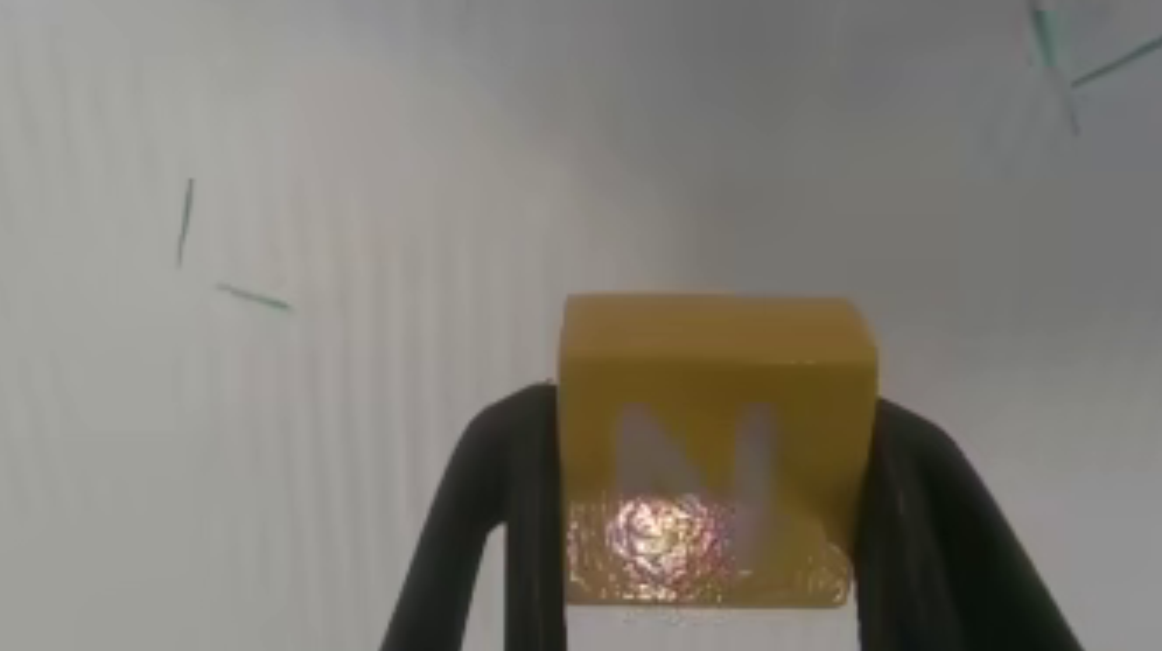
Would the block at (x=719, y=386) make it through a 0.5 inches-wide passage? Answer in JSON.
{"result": false}

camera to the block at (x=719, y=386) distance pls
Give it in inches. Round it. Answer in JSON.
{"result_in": 4}

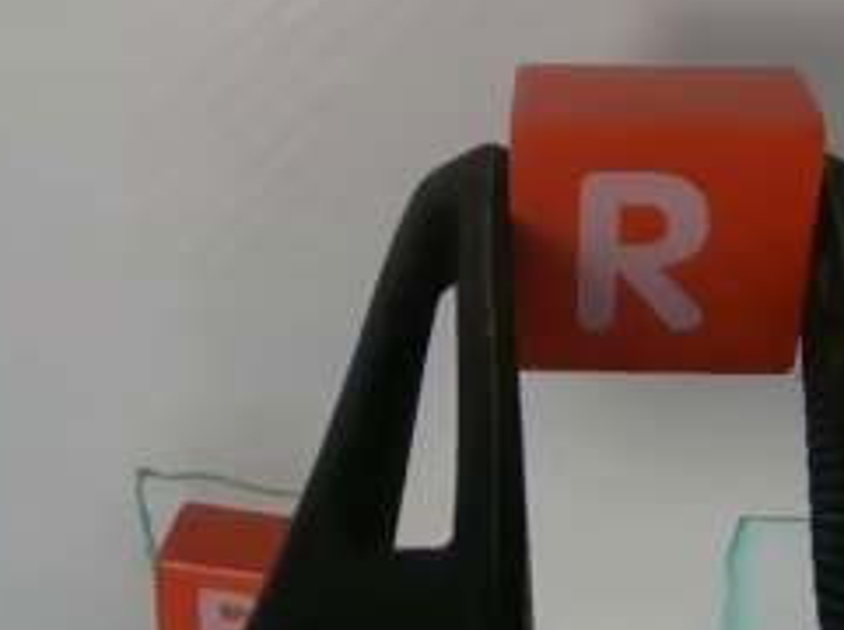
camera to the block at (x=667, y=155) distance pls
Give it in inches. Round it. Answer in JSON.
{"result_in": 4}

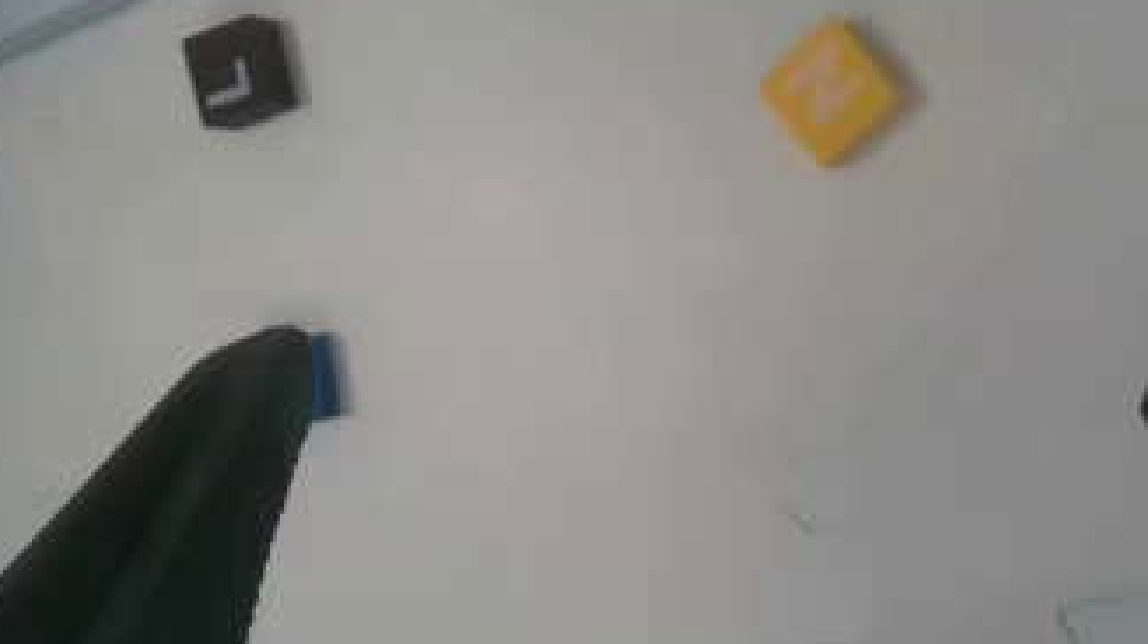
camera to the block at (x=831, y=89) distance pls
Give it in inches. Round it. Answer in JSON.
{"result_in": 12}

